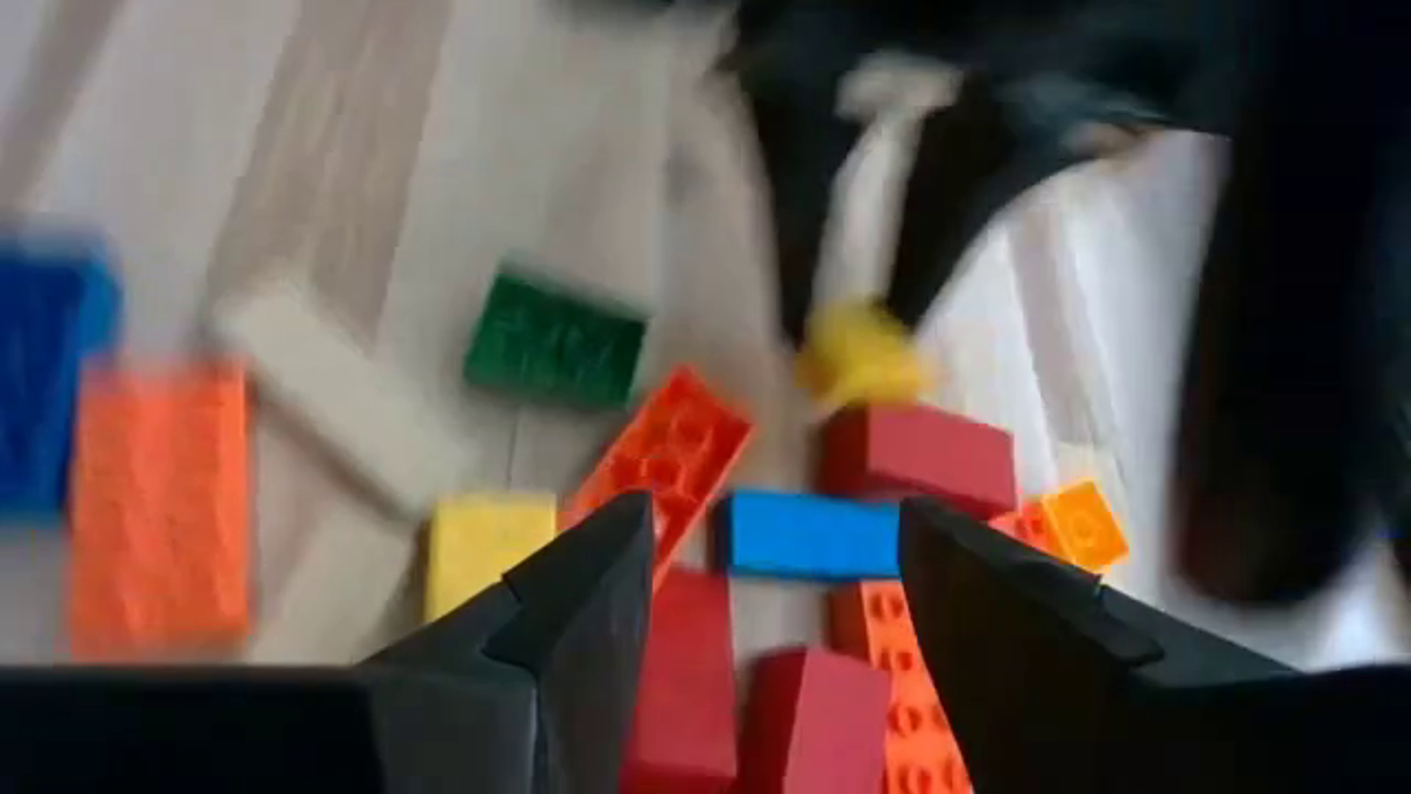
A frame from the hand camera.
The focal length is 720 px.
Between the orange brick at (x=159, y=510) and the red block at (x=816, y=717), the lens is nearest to the orange brick.
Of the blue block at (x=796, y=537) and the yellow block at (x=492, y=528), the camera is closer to the yellow block.
